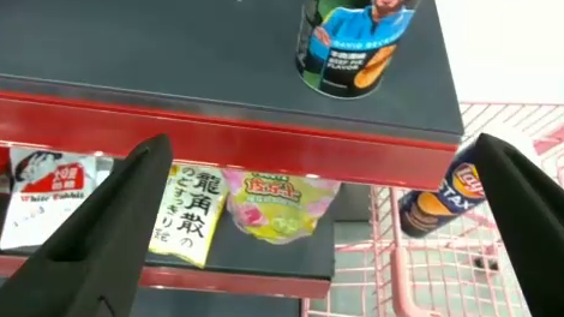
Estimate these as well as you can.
(1) How far is the spot at (x=190, y=138) from where the picture was taken (centimeters)? Leave out the unit.
Solution: 26.2
(2) For this image, determine the depth of the blue can at (x=448, y=197). Give it in centimeters. Leave out the unit.
Solution: 48.8
(3) Q: distance between the spot at (x=55, y=117) and the blue can at (x=448, y=197) (centimeters)? Leave out the unit.
Solution: 42.9
(4) Please determine how far apart the green-black can at (x=370, y=17) and the spot at (x=190, y=138) are. Give it in centimeters. Leave out the unit.
Solution: 13.5
(5) I'm checking: the spot at (x=59, y=161) further than 90 centimeters from the camera? Return a boolean.
Solution: False
(6) Could you figure out which of the green-black can at (x=370, y=17) and the spot at (x=55, y=117) is farther away?
Solution: spot at (x=55, y=117)
(7) From where this photo was taken, how far away is the spot at (x=130, y=261) (centimeters)? Leave out the unit.
Solution: 9.5
